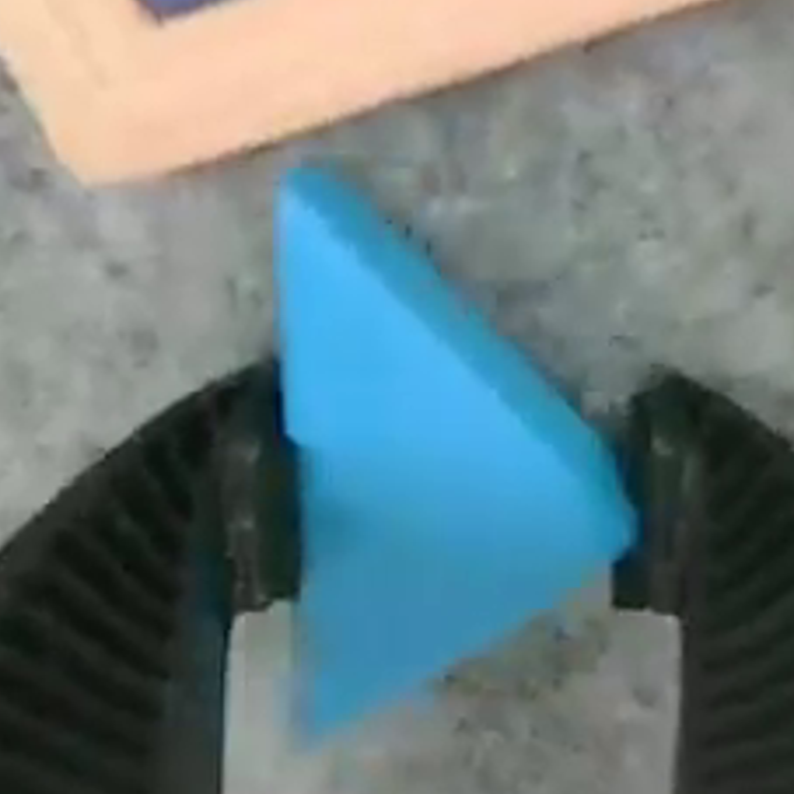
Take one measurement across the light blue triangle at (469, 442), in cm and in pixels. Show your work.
Actual size: about 2.2 cm
Endpoints: (297, 453), (600, 434)
Size in the image = sqrt((600 - 297)^2 + (453 - 434)^2) = 304 px
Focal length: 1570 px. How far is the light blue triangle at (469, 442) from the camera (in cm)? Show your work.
Depth = focal length * actual size / size in the image = 1570 * 2.2 / 304 = 11.4 cm
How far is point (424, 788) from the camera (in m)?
0.14
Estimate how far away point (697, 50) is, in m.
0.11
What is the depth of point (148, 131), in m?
0.10
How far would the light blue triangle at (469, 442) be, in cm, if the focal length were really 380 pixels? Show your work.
Depth = focal length * actual size / size in the image = 380 * 2.2 / 304 = 2.8 cm
